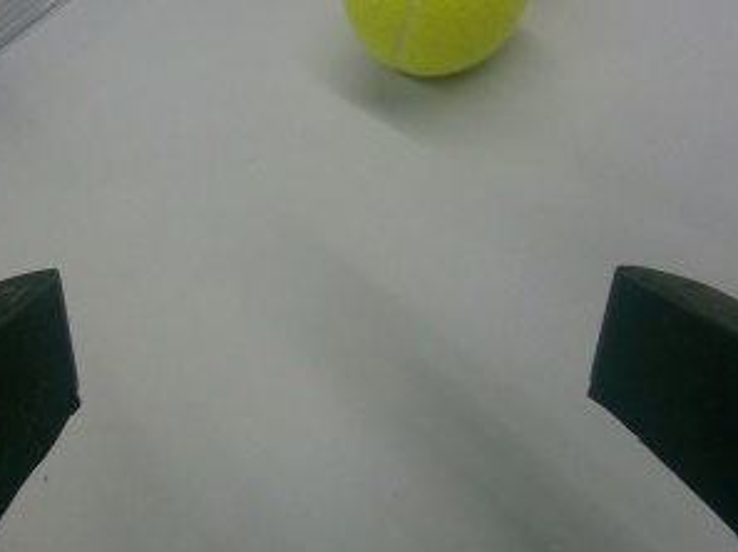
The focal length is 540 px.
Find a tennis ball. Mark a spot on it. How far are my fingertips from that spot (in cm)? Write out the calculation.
Where the fingertips would meet: pixel (337, 329), depth ≈ 11.2 cm
Tennis ball: pixel (428, 38), depth ≈ 17.7 cm
Forward = object depth − fingertip depth = 17.7 − 11.2 = 6.5 cm
Right of the fingertips ≈ 3.5 cm
Down from the fingertips ≈ -9.2 cm
Total distance = √(forward² + right² + down²) = √(6.5² + 3.5² + (-9.2)²) = 11.8 cm
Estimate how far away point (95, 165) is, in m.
0.241
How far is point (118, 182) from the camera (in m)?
0.232
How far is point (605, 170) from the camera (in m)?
0.175
